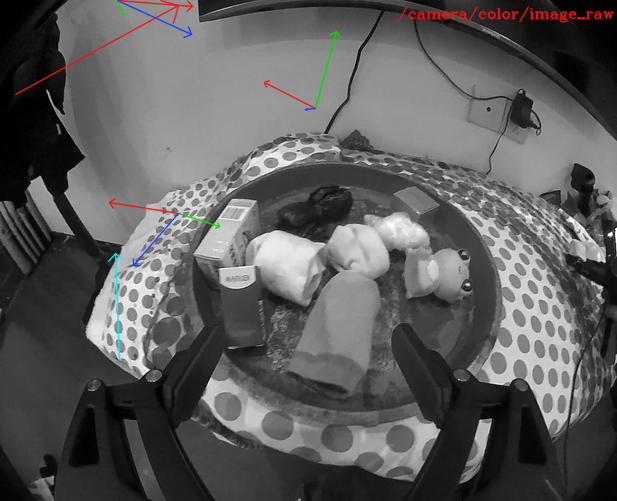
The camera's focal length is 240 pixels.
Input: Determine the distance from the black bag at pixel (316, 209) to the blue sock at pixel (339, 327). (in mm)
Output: Around 157 millimeters
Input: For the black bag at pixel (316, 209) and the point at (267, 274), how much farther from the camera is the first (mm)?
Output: Around 75 millimeters
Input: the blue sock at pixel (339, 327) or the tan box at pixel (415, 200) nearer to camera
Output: The blue sock
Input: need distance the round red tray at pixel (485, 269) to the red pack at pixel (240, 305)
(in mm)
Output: Around 248 millimeters
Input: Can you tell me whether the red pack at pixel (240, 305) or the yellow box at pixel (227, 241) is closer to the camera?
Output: The red pack
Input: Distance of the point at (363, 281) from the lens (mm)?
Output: Around 179 millimeters
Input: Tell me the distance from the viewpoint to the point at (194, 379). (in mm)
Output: Around 75 millimeters
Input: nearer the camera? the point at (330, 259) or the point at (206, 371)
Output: The point at (206, 371)
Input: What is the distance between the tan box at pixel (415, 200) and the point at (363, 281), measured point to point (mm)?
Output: Around 146 millimeters
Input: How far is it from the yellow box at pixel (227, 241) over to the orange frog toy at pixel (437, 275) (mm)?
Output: Around 192 millimeters
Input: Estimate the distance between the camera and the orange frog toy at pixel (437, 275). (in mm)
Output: Around 194 millimeters
